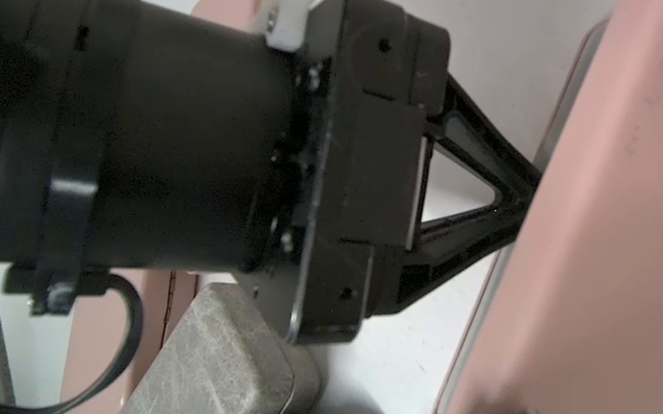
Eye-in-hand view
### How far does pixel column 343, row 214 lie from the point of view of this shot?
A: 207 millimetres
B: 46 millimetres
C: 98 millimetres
C

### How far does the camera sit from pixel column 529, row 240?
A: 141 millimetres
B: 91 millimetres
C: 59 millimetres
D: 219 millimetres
B

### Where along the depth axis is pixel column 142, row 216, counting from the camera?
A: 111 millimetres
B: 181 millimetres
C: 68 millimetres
A

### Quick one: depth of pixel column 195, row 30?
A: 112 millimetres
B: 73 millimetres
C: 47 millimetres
A

